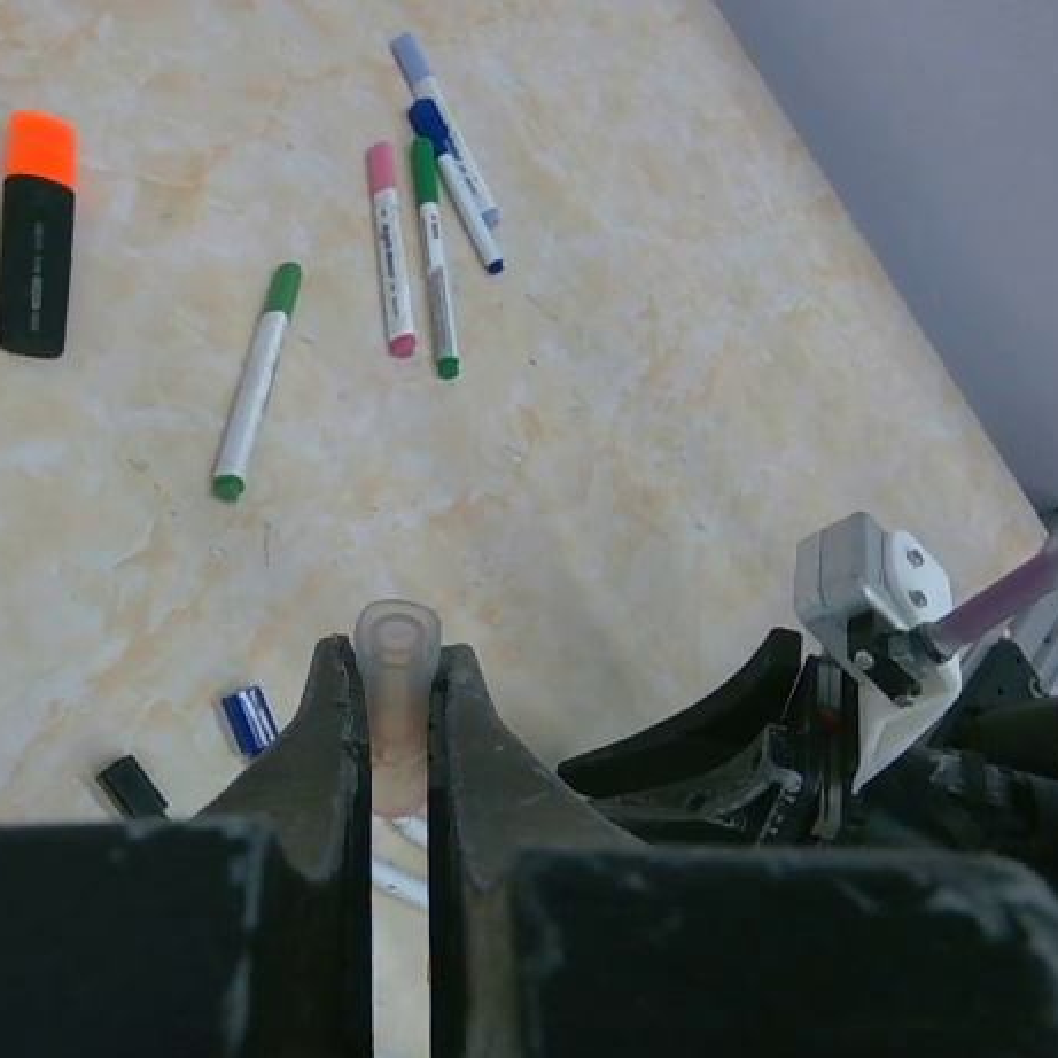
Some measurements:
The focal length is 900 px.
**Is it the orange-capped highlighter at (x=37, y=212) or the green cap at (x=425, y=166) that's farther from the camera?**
green cap

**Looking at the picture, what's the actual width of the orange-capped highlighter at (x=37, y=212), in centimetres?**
2.6

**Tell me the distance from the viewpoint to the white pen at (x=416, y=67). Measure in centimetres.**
50.2

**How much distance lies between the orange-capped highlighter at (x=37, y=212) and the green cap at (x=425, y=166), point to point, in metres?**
0.214

